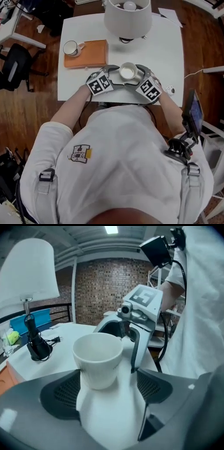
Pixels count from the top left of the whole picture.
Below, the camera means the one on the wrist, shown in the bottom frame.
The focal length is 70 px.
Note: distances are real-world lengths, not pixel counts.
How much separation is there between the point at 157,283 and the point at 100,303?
1704 mm

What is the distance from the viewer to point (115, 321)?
0.527ft

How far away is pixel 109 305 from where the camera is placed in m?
1.786

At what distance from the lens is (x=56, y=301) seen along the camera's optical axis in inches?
75.04

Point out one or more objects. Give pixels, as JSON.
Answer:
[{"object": "cup", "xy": [98, 359]}]

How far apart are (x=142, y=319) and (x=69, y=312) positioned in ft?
8.199

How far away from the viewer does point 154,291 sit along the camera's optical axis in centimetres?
11.3

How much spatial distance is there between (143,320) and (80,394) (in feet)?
0.678

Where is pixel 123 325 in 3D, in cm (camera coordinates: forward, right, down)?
(16.8, 2.9, -3.3)

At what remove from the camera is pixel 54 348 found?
0.217 meters

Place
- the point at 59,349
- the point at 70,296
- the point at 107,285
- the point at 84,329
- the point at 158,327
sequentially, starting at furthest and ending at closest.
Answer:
the point at 70,296, the point at 107,285, the point at 158,327, the point at 84,329, the point at 59,349

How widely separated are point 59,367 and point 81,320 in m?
2.281

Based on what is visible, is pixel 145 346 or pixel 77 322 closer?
pixel 145 346

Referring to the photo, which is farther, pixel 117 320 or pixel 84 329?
pixel 84 329

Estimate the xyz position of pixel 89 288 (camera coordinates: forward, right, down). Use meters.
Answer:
(1.631, -0.663, -1.487)

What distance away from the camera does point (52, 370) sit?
138 mm

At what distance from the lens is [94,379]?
0.094 meters

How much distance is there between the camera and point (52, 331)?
0.309 meters
